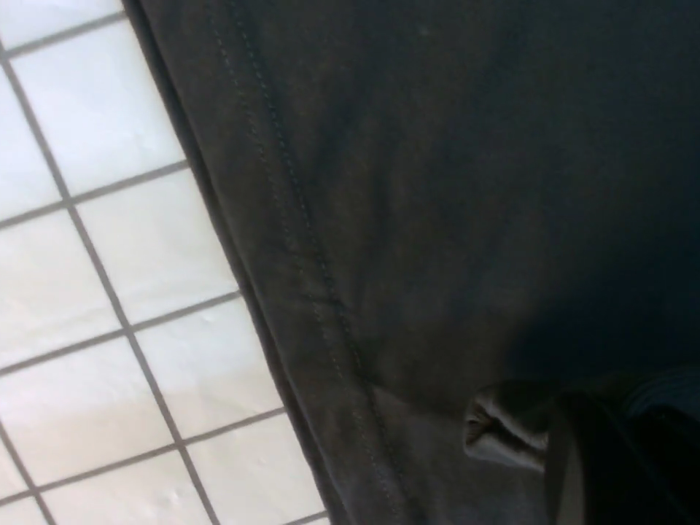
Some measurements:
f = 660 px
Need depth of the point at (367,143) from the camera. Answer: 0.170m
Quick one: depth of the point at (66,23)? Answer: 0.167m
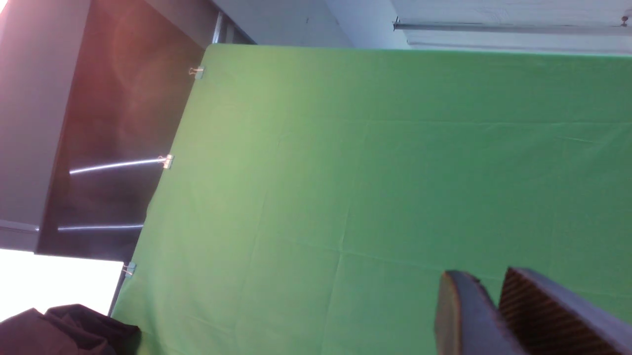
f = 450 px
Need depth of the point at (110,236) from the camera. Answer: 1.019m
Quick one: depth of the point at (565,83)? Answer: 0.714m
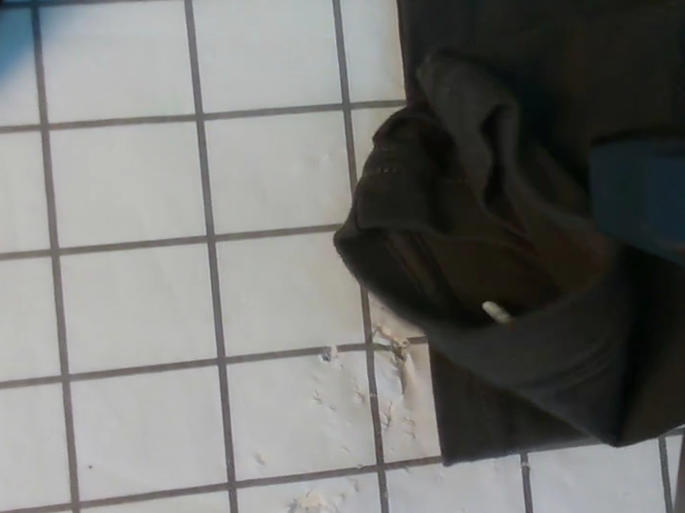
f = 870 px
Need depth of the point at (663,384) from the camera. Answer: 0.272m
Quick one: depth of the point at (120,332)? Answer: 0.283m
